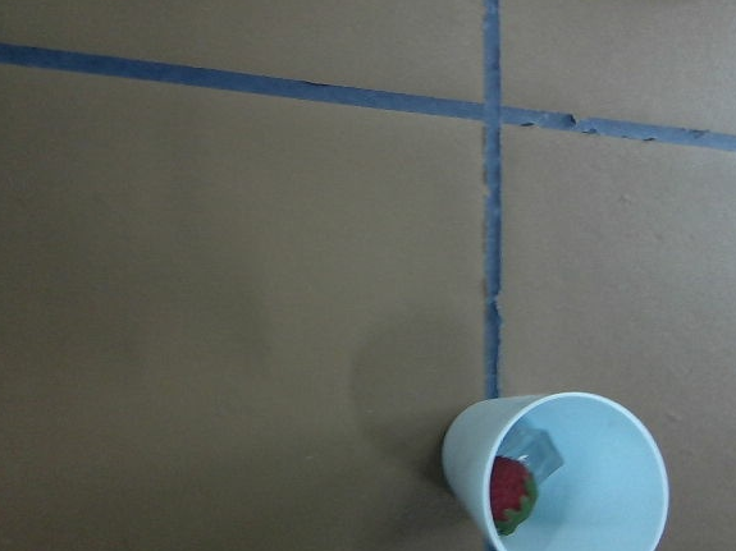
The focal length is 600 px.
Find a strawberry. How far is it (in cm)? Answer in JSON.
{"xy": [512, 488], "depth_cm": 30.5}
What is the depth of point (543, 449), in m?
0.315
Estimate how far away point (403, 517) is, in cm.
31.6
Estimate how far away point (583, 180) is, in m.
0.353
